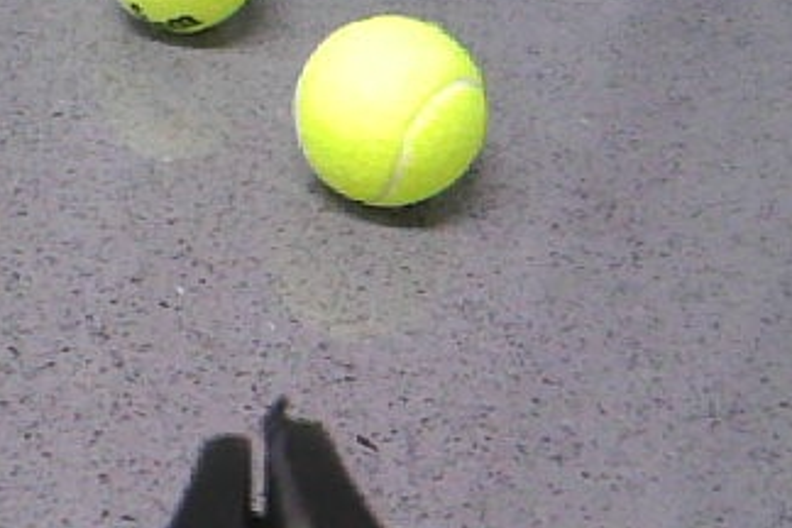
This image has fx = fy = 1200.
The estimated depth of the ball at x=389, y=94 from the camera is 39.2 centimetres.
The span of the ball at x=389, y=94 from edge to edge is 6.3 centimetres.
